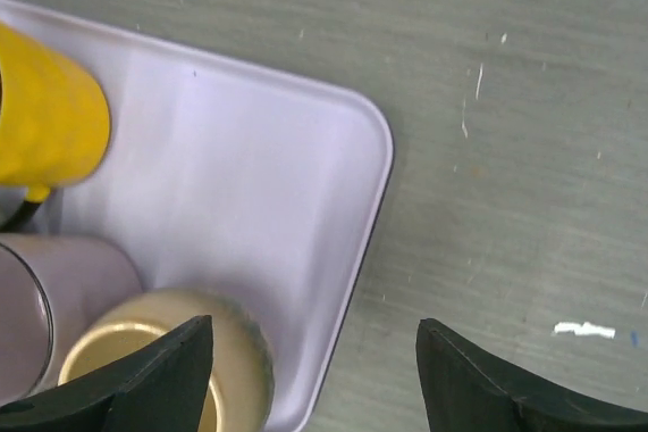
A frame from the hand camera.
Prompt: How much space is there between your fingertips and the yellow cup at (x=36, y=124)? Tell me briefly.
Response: Close to 18.7 cm.

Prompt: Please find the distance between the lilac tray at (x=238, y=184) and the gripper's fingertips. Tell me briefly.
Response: Something like 15.3 cm.

